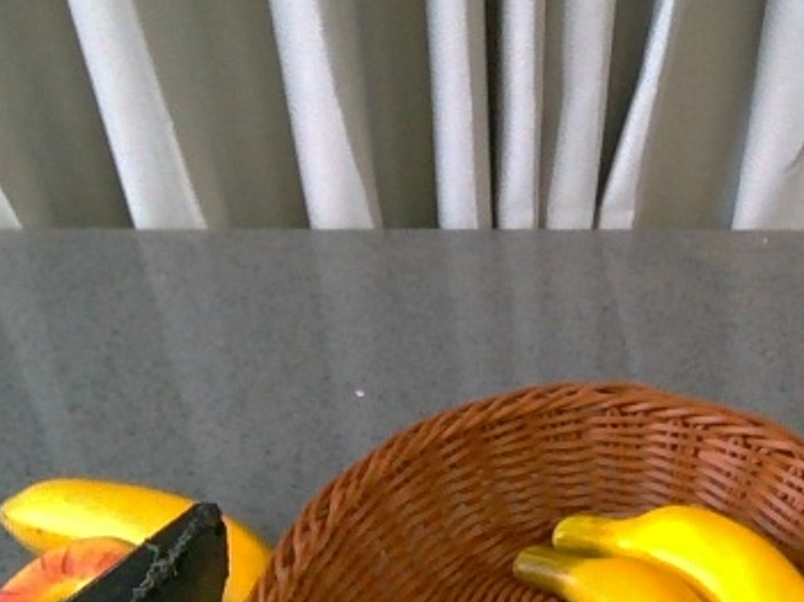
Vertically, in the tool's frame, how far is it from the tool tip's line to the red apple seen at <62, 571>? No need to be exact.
The up/down move of the end effector in its own frame that lines it up with the red apple seen at <62, 571> is 18 centimeters down.
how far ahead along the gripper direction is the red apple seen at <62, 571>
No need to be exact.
In the gripper's forward direction, the gap from the tips to the red apple seen at <62, 571> measures 18 centimeters.
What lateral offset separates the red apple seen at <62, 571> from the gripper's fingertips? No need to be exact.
Relative to the jaws, the side-to-side position of the red apple seen at <62, 571> is 19 centimeters left.
